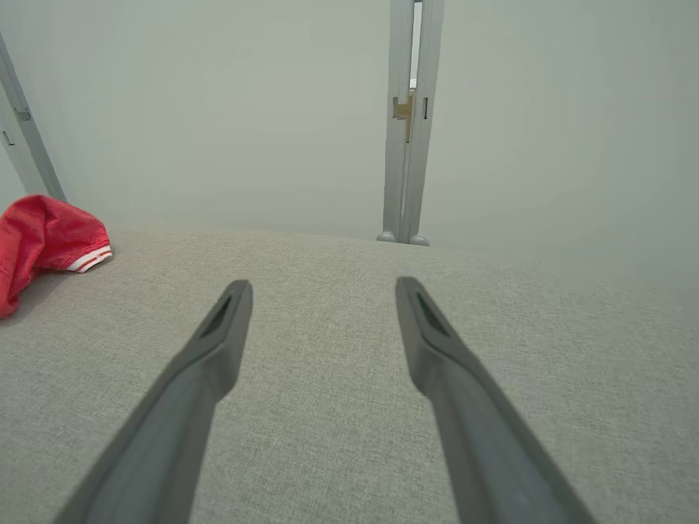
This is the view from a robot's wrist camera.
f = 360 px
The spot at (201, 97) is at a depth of 73 cm.
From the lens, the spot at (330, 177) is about 74 cm away.
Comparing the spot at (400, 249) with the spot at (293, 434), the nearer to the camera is the spot at (293, 434).
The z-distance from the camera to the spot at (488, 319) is 33 cm.
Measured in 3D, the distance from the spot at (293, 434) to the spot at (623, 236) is 69 cm.
